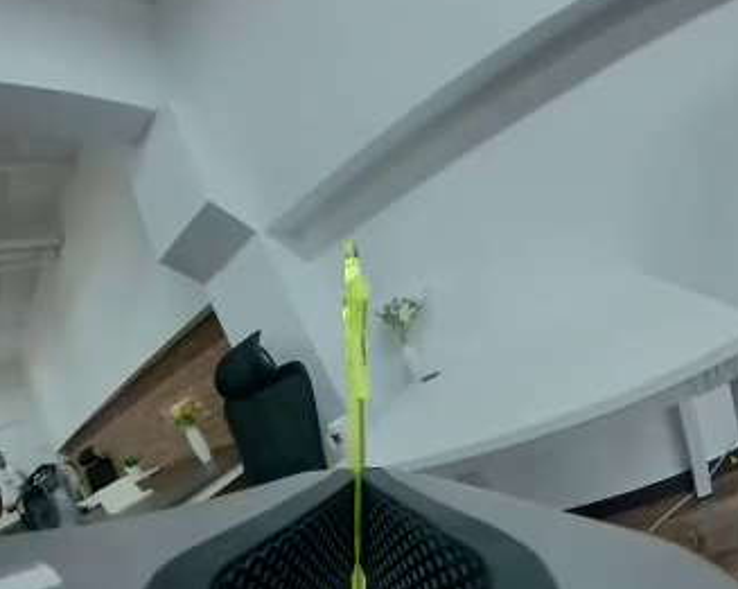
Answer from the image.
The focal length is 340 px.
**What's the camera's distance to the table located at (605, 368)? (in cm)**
48.7

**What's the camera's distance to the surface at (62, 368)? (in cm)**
278.4

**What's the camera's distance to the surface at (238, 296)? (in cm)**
127.5

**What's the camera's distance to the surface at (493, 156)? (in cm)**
96.9

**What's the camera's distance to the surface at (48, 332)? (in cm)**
285.4

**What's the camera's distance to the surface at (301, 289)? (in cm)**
121.8

